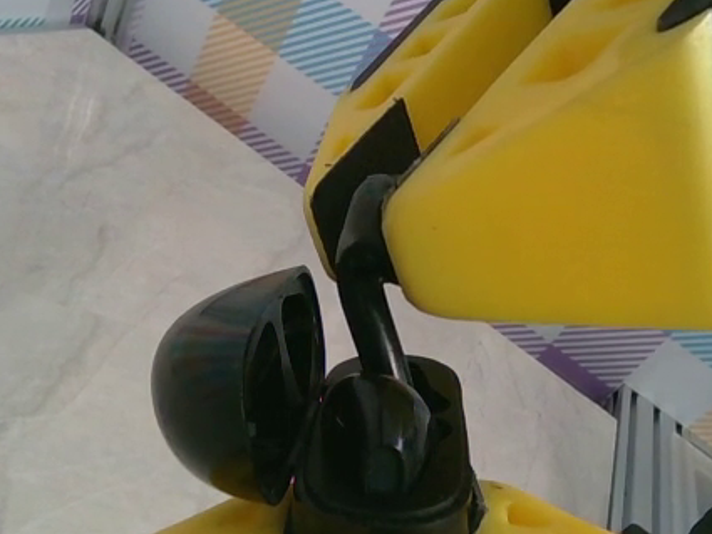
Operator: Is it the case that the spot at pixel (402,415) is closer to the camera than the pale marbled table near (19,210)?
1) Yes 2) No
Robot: 1
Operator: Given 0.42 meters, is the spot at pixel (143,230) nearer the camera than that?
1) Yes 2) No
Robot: 2
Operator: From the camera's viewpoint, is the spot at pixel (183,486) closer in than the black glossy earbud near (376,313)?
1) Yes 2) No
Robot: 2
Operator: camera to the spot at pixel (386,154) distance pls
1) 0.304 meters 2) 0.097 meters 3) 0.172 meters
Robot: 2
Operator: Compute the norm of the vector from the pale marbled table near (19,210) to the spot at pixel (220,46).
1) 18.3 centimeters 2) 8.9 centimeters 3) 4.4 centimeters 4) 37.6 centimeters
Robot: 4
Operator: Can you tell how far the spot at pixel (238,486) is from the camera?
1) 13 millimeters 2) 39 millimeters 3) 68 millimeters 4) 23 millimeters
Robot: 3
